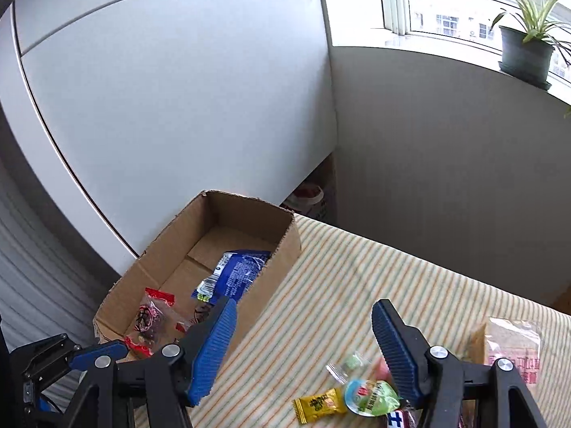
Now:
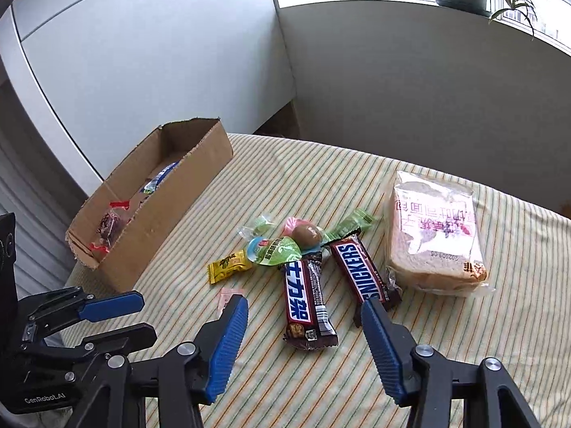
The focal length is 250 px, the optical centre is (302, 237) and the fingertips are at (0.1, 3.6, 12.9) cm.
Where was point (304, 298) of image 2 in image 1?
out of view
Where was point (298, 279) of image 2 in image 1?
out of view
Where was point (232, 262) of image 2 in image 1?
[327, 406]
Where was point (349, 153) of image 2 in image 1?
[433, 271]
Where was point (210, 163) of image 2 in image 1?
[282, 269]
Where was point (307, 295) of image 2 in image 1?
out of view
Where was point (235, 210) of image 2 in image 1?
[317, 336]
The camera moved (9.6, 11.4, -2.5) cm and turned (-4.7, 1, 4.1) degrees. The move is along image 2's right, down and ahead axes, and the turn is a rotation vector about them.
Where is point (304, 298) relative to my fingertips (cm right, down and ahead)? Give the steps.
In image 1: out of view, so can't triangulate
Depth by eye ≈ 18.8 cm
Right of the camera = (x − centre x) × depth ÷ focal length = (304 − 302) × 18.8 ÷ 250 = 0.2 cm
Down from the camera = (y − centre y) × depth ÷ focal length = (298 − 237) × 18.8 ÷ 250 = 4.6 cm
From the fingertips = (right, down, depth) − fingertips = (0.2, 4.6, 18.8) − (0.1, 3.6, 12.9) = (0.1, 1.0, 5.9) cm
If I closed now, would that point be between the fingertips? no
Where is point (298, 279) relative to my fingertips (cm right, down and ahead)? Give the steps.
In image 1: out of view, so can't triangulate
Depth by eye ≈ 19.8 cm
Right of the camera = (x − centre x) × depth ÷ focal length = (298 − 302) × 19.8 ÷ 250 = -0.3 cm
Down from the camera = (y − centre y) × depth ÷ focal length = (279 − 237) × 19.8 ÷ 250 = 3.3 cm
From the fingertips = (right, down, depth) − fingertips = (-0.3, 3.3, 19.8) − (0.1, 3.6, 12.9) = (-0.4, -0.3, 6.9) cm
If I closed now, would that point be between the fingertips? no
